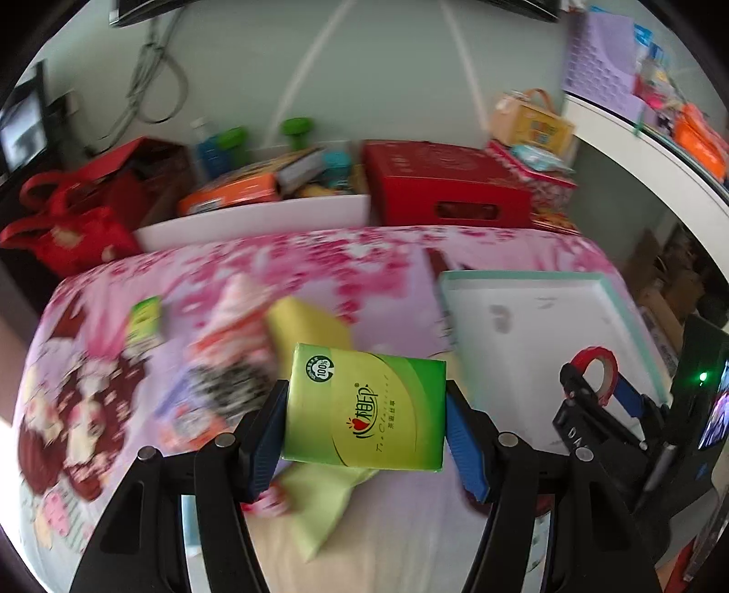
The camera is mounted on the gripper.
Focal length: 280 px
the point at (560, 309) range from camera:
32 cm
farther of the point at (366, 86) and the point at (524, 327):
The point at (366, 86)
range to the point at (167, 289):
32 cm
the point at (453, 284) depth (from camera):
33 cm
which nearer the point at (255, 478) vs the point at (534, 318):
The point at (255, 478)
